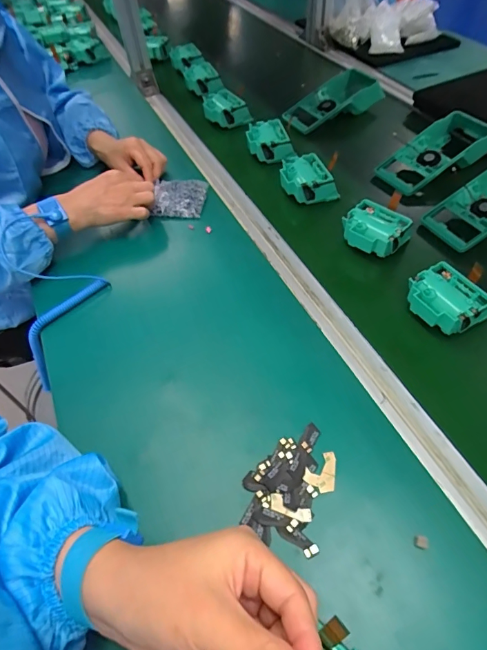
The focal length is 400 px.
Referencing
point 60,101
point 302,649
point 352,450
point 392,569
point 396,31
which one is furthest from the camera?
point 396,31

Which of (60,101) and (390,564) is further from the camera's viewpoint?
(60,101)

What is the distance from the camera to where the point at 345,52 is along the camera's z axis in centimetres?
102.7

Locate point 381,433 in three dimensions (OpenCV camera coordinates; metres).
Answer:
(0.132, 0.104, 0.378)

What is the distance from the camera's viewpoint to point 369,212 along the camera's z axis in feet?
1.779

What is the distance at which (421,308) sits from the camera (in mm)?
448

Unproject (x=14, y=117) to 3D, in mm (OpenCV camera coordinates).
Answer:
(-329, -297, 569)

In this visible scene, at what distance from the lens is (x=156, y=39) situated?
1.046m

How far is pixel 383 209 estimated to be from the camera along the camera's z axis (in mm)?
549

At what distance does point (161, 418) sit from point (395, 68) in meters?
1.032

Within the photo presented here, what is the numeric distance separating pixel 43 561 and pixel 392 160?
2.302 feet

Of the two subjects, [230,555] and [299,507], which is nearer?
[230,555]

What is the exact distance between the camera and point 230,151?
0.790 meters

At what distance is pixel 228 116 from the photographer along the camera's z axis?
781 millimetres

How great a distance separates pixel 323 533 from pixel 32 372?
2.525 ft

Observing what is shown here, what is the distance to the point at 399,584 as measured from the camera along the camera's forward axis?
1.008 feet

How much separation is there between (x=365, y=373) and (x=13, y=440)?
0.338 m

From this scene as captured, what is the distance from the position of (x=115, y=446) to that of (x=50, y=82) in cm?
68.8

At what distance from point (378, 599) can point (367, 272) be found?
1.238 ft

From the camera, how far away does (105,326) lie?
504 mm

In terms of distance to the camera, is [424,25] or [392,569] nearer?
[392,569]

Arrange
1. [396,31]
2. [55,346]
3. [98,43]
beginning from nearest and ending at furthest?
[55,346] → [396,31] → [98,43]

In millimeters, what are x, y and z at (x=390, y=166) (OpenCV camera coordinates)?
(248, -266, 667)
